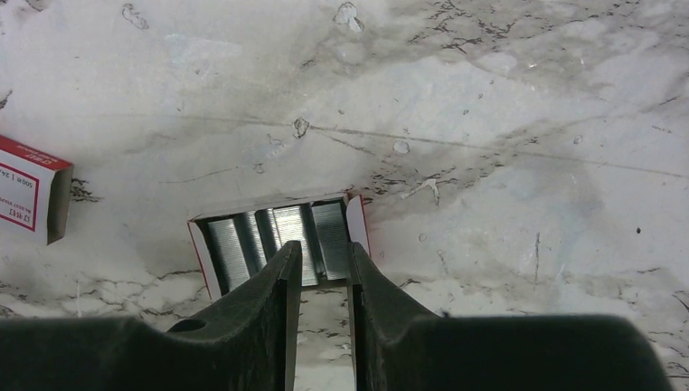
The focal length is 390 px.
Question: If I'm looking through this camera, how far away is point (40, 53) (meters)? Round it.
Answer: 0.16 meters.

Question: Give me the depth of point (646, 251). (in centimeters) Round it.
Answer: 16 centimeters.

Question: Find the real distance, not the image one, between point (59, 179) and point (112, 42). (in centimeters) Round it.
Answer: 6 centimeters.

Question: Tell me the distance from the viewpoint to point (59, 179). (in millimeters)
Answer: 170 millimeters.

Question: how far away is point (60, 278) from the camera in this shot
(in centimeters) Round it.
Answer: 19 centimeters.

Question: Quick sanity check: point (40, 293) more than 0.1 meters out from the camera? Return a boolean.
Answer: True

